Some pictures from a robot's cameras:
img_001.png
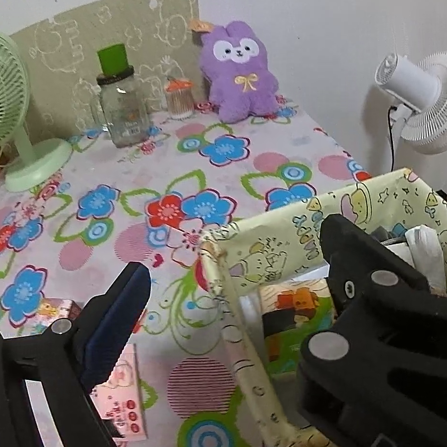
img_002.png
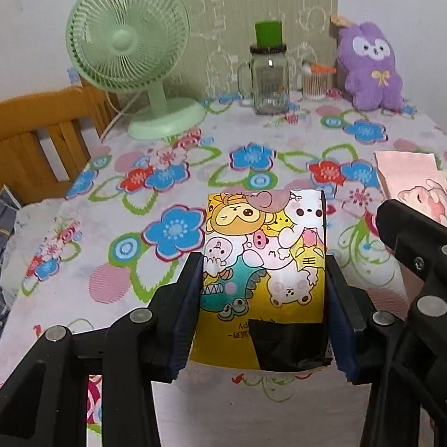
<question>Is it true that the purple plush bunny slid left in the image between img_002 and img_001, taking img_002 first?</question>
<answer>Yes</answer>
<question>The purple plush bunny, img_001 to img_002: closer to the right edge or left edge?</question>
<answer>Right edge</answer>
